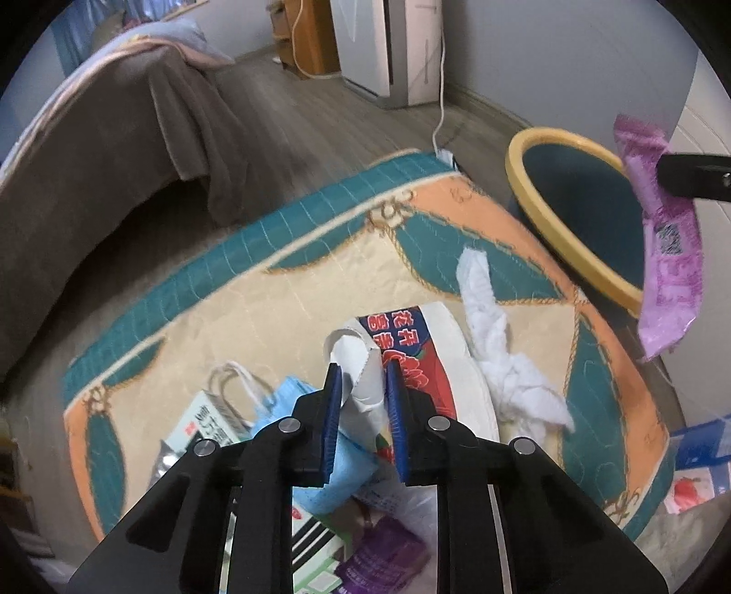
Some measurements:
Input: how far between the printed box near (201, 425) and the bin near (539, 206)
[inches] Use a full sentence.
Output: The segment joining the printed box near (201, 425) and the bin near (539, 206) has a length of 11.2 in.
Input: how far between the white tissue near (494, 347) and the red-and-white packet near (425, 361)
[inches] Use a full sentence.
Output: The segment joining the white tissue near (494, 347) and the red-and-white packet near (425, 361) has a length of 1.8 in.
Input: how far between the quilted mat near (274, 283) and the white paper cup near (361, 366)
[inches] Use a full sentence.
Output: The segment joining the quilted mat near (274, 283) and the white paper cup near (361, 366) has a length of 4.4 in.
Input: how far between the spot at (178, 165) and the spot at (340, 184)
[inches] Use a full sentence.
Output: The segment joining the spot at (178, 165) and the spot at (340, 184) has a length of 15.9 in.
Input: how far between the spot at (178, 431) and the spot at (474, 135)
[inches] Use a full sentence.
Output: The segment joining the spot at (178, 431) and the spot at (474, 135) has a length of 35.4 in.
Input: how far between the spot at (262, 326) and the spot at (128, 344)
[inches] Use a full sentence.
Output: The segment joining the spot at (262, 326) and the spot at (128, 344) has a length of 5.5 in.
